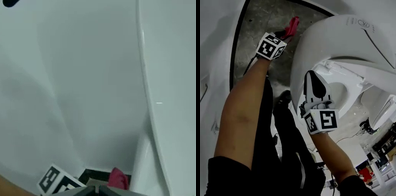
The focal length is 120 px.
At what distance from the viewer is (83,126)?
589 millimetres

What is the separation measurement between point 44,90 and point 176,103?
1.945ft

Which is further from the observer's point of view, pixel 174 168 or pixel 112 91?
pixel 112 91

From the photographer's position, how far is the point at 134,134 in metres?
0.483

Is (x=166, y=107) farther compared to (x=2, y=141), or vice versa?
(x=2, y=141)

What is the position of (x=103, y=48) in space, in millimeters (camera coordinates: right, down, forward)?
(22, -199, 473)

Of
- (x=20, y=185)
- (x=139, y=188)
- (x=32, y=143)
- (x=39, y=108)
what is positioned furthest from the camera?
(x=39, y=108)

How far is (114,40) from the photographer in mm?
447

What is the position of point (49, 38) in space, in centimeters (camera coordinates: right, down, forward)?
(-23.8, -30.9, 57.6)

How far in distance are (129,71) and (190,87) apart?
34.8cm

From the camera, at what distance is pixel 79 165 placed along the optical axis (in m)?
0.622

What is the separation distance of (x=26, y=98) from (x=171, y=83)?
1.787 feet

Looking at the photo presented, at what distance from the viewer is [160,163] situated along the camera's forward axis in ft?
0.341

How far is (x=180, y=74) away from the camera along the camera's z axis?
111mm

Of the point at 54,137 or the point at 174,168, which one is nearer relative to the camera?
the point at 174,168

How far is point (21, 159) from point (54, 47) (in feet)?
1.764

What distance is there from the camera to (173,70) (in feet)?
0.363

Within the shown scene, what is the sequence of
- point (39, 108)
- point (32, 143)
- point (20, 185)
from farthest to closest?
point (39, 108) → point (32, 143) → point (20, 185)

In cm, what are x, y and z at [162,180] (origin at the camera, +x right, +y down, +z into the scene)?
(7.7, 9.0, 10.1)

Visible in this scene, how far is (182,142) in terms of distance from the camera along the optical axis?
0.333ft

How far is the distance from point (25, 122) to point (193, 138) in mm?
546

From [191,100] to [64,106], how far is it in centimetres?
58.0

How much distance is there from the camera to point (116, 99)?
0.492 m
